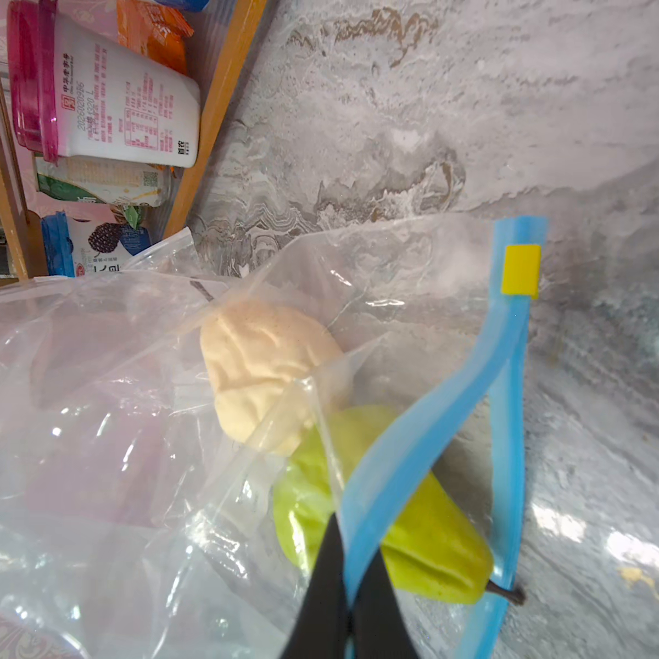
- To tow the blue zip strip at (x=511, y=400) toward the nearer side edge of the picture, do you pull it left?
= no
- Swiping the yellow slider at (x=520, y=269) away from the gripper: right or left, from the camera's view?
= right
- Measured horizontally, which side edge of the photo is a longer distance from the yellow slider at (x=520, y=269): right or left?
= left
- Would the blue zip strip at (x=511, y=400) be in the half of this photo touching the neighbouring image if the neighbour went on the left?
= no
